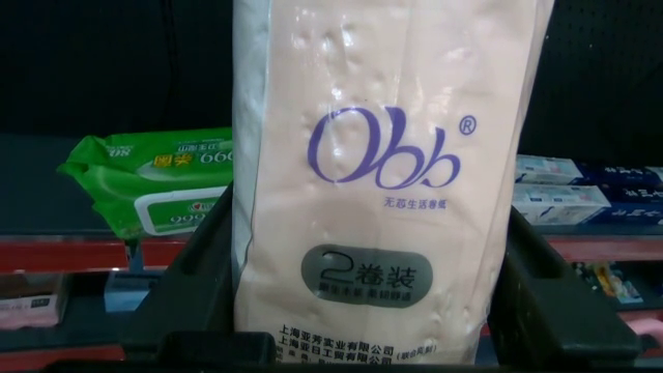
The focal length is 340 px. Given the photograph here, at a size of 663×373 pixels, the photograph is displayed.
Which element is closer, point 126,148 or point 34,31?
point 126,148

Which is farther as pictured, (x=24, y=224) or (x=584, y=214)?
(x=584, y=214)

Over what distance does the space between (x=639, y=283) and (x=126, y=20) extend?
1393 millimetres

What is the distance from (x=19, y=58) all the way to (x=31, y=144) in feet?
0.600

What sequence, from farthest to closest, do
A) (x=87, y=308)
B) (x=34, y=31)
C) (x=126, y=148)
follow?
(x=87, y=308), (x=34, y=31), (x=126, y=148)

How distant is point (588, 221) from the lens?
527 millimetres

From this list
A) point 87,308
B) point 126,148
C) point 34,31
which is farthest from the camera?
point 87,308

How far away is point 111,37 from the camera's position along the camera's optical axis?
1.615 ft

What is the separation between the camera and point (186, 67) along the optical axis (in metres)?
0.538

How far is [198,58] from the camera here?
530 mm

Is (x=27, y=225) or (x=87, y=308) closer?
(x=27, y=225)

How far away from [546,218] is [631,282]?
2.545ft

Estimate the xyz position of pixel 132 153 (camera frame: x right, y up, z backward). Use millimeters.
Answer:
(-181, 30, -302)

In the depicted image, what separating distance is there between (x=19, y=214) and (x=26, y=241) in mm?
33

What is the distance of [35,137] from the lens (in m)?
0.407

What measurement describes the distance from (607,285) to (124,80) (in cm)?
127.2

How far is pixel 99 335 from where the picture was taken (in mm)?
650

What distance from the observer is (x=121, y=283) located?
681 millimetres

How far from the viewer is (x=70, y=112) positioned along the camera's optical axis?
0.497 m

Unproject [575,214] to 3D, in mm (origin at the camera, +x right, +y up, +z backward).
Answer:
(362, -41, -506)

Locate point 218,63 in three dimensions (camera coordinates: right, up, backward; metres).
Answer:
(-0.184, 0.198, -0.539)

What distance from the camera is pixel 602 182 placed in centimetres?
53.1

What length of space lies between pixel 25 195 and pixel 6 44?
270 millimetres
